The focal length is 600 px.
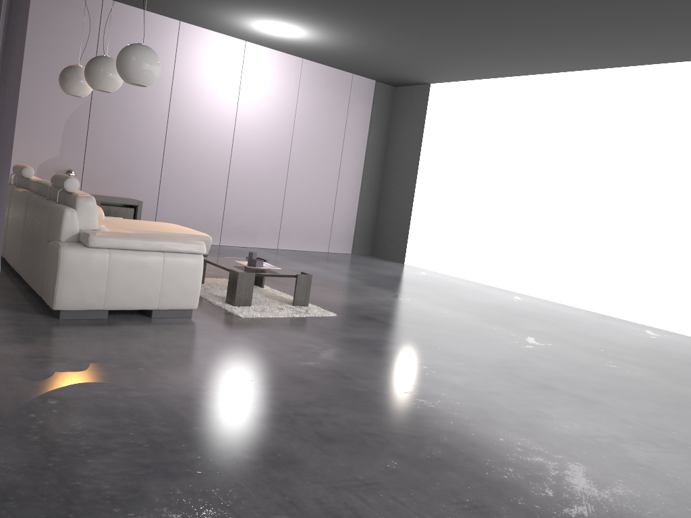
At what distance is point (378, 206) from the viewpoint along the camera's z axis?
418 inches

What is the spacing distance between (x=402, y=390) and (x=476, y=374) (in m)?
0.73

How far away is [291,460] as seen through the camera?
2.17m

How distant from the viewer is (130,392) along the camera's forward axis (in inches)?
103

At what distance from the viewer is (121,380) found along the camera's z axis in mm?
2744

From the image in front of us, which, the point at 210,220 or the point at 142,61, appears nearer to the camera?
the point at 142,61

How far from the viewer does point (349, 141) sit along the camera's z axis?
10.0 m

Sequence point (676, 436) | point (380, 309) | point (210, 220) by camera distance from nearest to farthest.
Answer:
point (676, 436), point (380, 309), point (210, 220)

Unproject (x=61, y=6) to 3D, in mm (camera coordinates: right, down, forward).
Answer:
(-3394, -2670, 7149)

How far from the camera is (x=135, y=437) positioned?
2182 millimetres

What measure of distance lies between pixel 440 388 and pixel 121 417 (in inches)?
66.9

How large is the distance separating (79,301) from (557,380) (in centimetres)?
303

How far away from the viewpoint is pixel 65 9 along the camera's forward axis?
717cm

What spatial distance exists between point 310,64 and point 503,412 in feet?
24.1

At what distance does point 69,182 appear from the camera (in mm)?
3883

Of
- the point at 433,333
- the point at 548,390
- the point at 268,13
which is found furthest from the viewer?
the point at 268,13

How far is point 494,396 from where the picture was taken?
3.29m

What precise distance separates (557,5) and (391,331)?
341 centimetres

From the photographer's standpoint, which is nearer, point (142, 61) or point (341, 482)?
point (341, 482)

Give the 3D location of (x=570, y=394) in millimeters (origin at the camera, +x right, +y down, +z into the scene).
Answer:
(1337, 979, 3550)

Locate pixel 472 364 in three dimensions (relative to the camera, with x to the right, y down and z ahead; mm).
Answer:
(836, 888, 3928)

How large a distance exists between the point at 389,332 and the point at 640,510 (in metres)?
2.51

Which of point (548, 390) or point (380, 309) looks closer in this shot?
point (548, 390)
